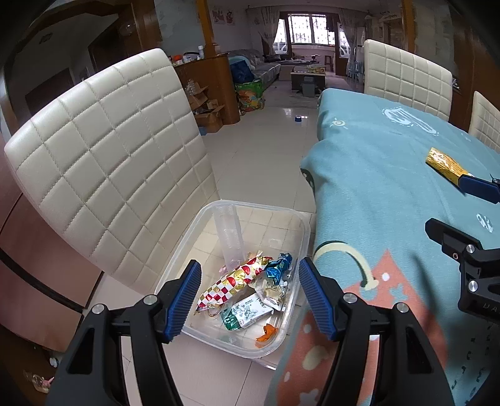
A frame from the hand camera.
Prompt: In this picture, how far from the camera is the wrapper at pixel (233, 282)?
a) 36.3 centimetres
b) 17.2 centimetres
Response: a

Prompt: Could you tell me whether the wrapper at pixel (233, 282) would fit into a gap 7 centimetres wide?
a) Yes
b) No
Response: a

